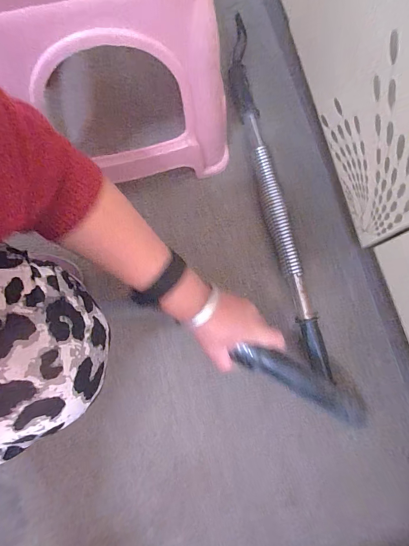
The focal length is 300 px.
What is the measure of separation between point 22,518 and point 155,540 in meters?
0.204

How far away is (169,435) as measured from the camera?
18.84 inches

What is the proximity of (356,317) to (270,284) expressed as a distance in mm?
152

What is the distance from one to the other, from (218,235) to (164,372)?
251 mm

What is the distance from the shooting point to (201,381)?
1.605 feet

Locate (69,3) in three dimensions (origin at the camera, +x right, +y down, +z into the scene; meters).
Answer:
(-0.119, -0.238, 0.268)

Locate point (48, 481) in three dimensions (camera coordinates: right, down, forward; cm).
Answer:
(-23.8, 31.8, 46.4)

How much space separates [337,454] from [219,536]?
0.707ft

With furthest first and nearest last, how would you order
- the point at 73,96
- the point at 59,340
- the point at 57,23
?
the point at 73,96 > the point at 57,23 > the point at 59,340

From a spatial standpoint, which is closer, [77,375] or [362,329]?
[77,375]

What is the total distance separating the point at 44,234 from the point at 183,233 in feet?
0.961

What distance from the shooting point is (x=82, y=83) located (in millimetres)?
493

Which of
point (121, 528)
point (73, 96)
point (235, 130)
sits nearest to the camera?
point (121, 528)

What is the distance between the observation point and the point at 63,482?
0.465 meters

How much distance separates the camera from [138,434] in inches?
18.78

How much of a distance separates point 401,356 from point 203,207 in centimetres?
41.7

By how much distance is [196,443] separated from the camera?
1.562 ft

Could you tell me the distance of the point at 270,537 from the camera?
1.488ft

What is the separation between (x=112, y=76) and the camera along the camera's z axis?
479 millimetres

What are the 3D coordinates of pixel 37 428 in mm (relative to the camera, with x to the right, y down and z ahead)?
(-106, 98, 192)

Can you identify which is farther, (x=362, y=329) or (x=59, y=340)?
(x=362, y=329)

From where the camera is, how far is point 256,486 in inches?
18.39

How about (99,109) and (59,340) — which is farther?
(99,109)
